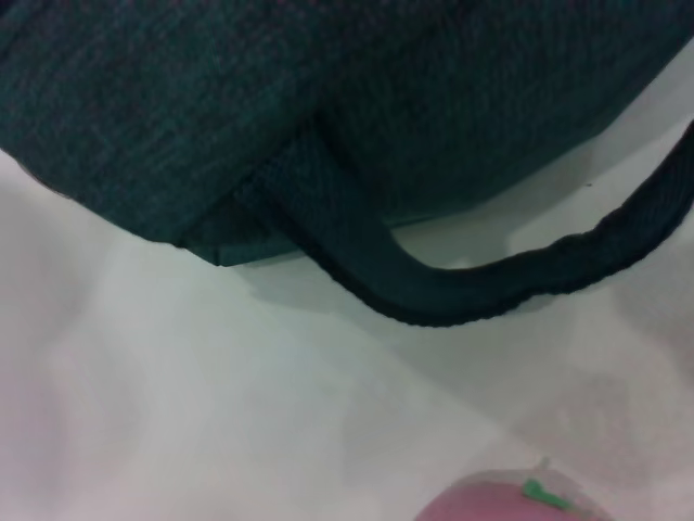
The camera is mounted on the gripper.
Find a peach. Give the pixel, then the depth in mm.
499,500, 208 mm
